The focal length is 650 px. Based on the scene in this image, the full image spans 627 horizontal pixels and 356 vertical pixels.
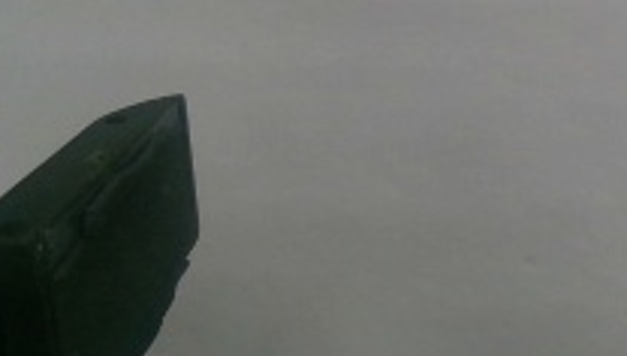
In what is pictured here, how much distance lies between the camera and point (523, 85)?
149 mm

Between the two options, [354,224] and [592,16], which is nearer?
[354,224]

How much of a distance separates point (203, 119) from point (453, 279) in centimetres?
6.4

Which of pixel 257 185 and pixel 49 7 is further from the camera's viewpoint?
pixel 49 7

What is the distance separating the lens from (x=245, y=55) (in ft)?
0.51

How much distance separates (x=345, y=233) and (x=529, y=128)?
1.92 inches

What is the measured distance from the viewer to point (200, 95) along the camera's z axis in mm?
151

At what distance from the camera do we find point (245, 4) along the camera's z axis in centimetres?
16.1

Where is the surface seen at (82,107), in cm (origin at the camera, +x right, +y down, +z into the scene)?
(-5.0, -1.6, 15.0)

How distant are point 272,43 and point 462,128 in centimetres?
4.9

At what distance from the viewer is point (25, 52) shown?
156mm

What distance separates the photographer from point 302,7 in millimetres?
161

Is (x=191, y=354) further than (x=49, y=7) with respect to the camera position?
No

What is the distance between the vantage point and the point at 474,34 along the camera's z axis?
0.16 meters

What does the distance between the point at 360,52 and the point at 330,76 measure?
0.033ft

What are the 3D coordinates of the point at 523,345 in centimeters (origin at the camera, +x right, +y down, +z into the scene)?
(4.0, 3.2, 12.4)

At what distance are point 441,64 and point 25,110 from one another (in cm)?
9.3

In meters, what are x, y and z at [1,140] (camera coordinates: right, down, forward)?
(-0.065, -0.008, 0.147)

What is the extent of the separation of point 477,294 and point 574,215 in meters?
0.03

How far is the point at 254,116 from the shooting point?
0.15 meters

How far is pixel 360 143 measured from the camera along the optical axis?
14.4 centimetres
